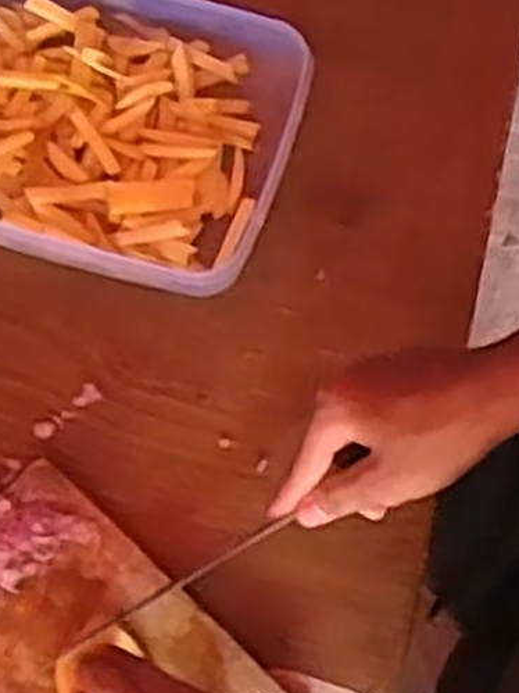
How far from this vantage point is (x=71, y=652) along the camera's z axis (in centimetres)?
61.6

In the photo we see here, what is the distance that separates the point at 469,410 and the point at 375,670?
0.712ft

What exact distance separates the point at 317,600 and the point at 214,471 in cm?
9.8

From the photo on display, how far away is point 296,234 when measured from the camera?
0.72 m

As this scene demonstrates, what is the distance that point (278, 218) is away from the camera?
71.7cm

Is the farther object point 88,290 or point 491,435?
point 88,290

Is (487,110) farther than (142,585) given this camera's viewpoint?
Yes

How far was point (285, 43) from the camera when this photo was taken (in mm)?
720

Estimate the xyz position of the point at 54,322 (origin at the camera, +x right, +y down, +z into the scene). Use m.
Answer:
(-0.131, -0.015, 0.699)

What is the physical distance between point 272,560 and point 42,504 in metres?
0.14

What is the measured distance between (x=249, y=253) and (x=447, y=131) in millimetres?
172

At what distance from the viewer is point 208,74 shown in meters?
0.75

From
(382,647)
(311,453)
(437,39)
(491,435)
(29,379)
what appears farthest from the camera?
(437,39)

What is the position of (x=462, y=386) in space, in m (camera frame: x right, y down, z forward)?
(0.088, 0.017, 0.480)

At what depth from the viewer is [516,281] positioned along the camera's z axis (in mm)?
1527

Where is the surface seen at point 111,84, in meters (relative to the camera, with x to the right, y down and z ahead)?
(-0.100, -0.177, 0.734)

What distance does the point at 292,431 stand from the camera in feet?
2.22

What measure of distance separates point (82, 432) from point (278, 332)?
13.7 centimetres

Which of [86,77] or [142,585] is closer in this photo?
[142,585]

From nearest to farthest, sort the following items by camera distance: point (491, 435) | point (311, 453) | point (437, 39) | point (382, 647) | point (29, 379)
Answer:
point (491, 435)
point (311, 453)
point (382, 647)
point (29, 379)
point (437, 39)

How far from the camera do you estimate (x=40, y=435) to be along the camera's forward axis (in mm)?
681

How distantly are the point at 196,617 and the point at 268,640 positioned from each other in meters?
0.04

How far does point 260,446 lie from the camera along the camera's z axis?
2.209 ft
